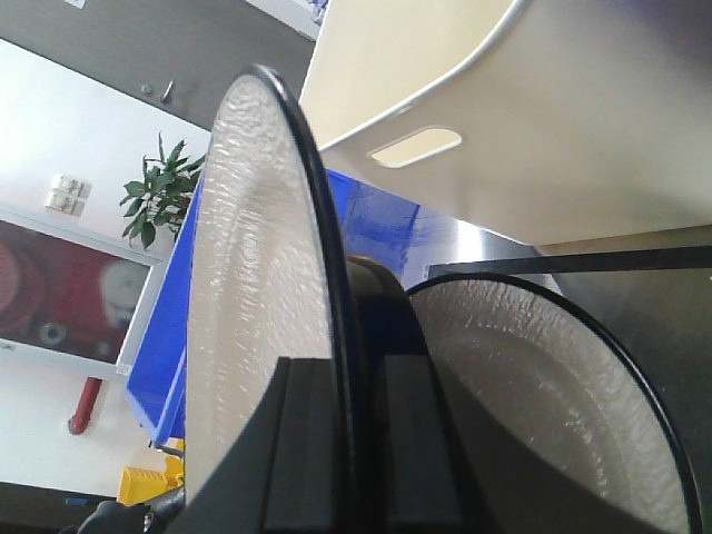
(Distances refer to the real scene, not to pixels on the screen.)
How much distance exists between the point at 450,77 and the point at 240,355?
156mm

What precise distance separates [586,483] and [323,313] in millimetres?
162

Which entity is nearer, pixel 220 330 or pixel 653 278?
pixel 220 330

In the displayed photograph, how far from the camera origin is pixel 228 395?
0.24 meters

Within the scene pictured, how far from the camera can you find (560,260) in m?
0.48

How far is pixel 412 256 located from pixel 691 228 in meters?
0.36

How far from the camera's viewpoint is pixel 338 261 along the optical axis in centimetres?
10.5

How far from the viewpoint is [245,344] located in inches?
9.47

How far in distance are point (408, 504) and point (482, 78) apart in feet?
0.71

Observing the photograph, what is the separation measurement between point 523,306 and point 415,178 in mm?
140

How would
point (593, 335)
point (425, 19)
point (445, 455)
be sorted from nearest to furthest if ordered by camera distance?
point (445, 455)
point (593, 335)
point (425, 19)

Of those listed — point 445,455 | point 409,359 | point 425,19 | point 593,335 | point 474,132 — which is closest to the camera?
point 445,455

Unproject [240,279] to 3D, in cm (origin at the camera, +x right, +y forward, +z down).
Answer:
(-5.2, 24.5, 1.3)

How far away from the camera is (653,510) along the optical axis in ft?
0.71

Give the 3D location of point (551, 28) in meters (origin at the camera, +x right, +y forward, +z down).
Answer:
(0.083, 0.235, -0.095)

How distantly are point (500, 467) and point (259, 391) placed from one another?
154 millimetres

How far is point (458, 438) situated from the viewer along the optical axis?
0.08m

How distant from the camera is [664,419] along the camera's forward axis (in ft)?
0.72

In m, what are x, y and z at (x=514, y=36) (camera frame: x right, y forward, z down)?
(0.067, 0.233, -0.091)

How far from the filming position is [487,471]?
75 mm

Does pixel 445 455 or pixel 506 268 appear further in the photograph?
pixel 506 268

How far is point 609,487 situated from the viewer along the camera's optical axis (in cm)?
23.7

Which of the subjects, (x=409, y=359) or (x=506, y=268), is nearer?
(x=409, y=359)
